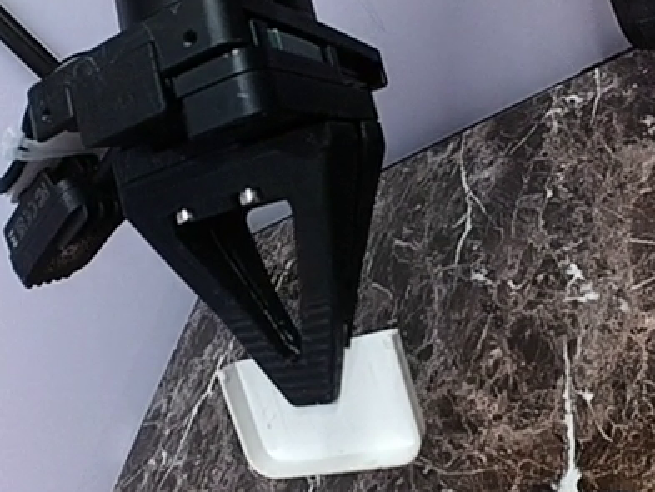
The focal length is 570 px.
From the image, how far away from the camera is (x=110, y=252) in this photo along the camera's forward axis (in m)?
0.83

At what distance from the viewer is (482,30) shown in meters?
0.61

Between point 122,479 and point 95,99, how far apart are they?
68.3 cm

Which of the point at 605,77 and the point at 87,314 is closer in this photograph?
the point at 605,77

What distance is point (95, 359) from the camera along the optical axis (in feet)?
2.48

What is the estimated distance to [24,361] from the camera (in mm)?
677

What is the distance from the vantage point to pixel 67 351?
2.390 ft

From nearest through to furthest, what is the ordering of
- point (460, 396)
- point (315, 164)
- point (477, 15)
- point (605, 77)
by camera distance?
point (315, 164), point (460, 396), point (605, 77), point (477, 15)

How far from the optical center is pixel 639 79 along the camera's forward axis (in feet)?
1.52

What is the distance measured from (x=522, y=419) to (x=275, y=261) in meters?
0.46

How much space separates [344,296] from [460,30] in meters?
0.56

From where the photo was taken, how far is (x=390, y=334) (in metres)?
0.15

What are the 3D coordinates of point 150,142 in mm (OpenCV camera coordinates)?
(-44, -25, 136)

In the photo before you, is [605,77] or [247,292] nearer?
[247,292]

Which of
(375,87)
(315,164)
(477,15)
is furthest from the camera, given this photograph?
(477,15)

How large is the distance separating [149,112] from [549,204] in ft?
1.35

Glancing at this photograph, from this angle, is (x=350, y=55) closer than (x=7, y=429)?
Yes

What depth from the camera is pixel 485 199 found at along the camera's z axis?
0.53 metres

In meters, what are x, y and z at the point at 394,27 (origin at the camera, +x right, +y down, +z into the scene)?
(0.078, -0.259, 0.643)

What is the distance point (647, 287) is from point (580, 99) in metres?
0.25

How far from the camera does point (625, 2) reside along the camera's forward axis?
0.31 meters

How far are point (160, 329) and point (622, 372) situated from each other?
68.9cm

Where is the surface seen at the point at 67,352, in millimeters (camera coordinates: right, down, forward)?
(-360, 150, 729)
